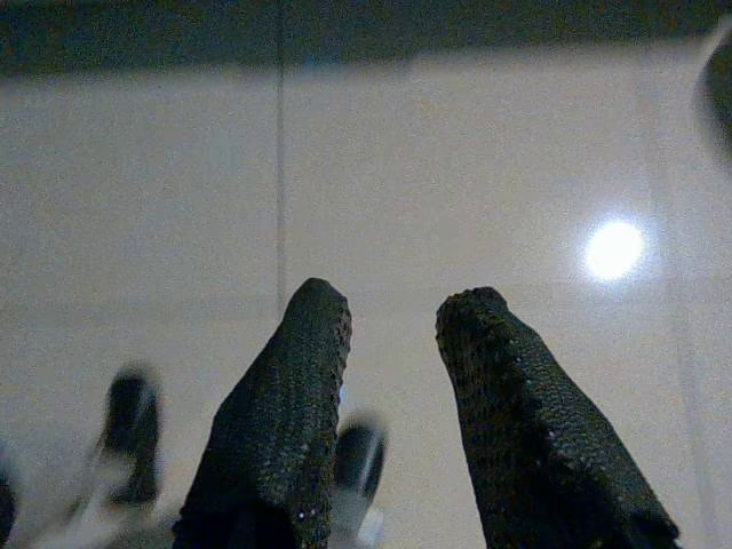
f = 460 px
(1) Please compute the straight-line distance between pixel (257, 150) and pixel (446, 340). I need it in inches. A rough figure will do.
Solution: 27 in
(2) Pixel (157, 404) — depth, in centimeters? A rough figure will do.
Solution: 65 cm
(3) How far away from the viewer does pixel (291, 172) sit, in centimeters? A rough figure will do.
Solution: 72 cm
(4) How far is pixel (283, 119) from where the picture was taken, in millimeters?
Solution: 742 mm
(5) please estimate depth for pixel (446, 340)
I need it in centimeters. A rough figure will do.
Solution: 10 cm
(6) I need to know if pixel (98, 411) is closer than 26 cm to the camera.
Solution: no
